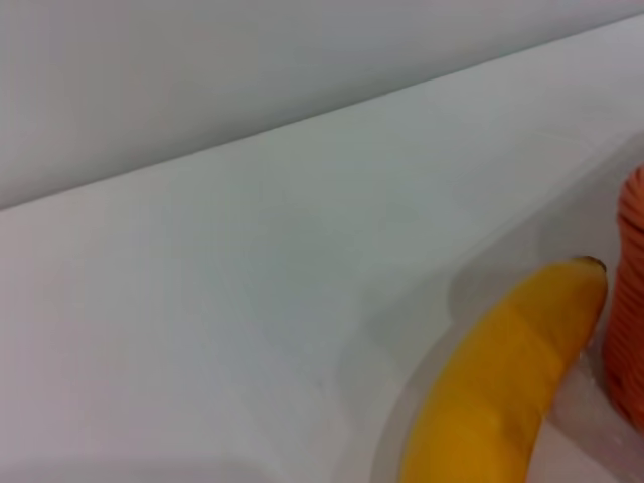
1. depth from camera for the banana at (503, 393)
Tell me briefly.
The banana at (503, 393) appears at a camera distance of 212 mm.
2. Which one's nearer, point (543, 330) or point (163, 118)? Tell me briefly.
Looking at point (543, 330) and point (163, 118), what sits nearer the lens is point (543, 330).
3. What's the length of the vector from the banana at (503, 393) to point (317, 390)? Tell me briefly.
A straight line from the banana at (503, 393) to point (317, 390) would be 71 mm long.
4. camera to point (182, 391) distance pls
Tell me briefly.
The camera sees point (182, 391) at a depth of 233 mm.
